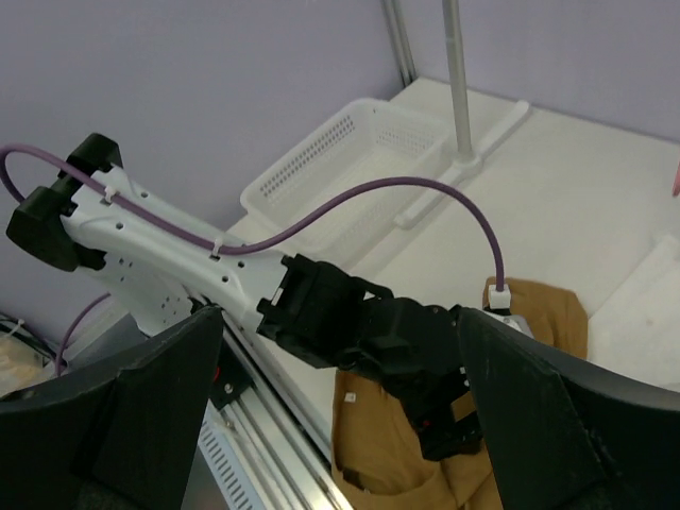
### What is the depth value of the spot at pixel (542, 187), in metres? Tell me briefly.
Maybe 0.698 metres.

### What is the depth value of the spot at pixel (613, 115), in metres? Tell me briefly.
Maybe 0.716 metres.

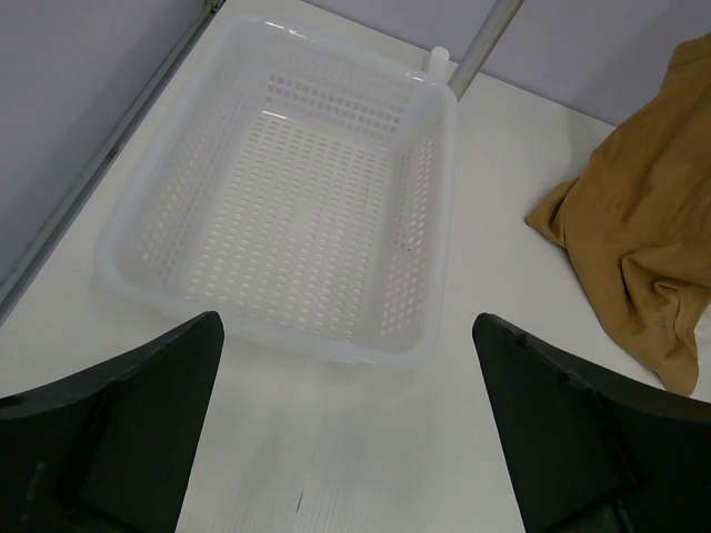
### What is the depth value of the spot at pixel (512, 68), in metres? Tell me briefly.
Maybe 0.683 metres.

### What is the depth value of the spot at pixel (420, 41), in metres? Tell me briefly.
Maybe 0.677 metres.

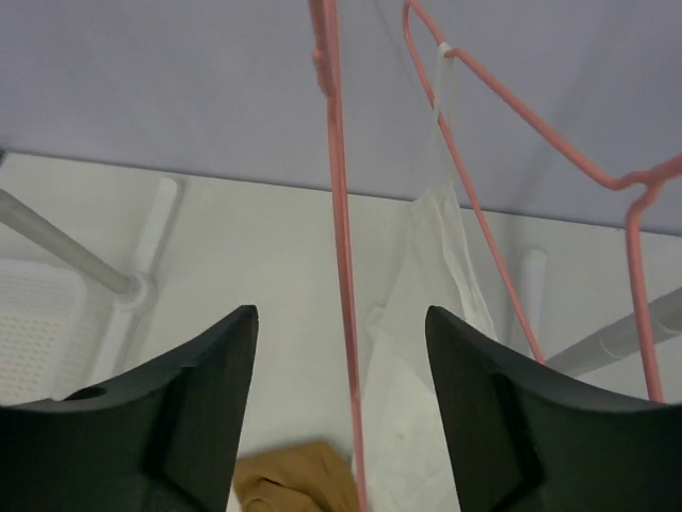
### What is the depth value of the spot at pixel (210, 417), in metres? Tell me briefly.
Maybe 0.099 metres.

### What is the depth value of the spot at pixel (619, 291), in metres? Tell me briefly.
Maybe 0.548 metres.

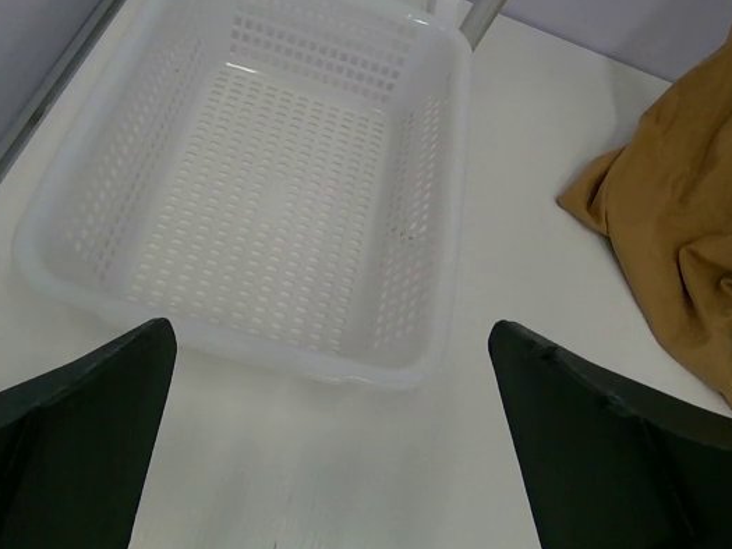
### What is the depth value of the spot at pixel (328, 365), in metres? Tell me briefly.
Maybe 0.317 metres.

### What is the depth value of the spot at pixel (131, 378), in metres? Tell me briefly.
Maybe 0.117 metres.

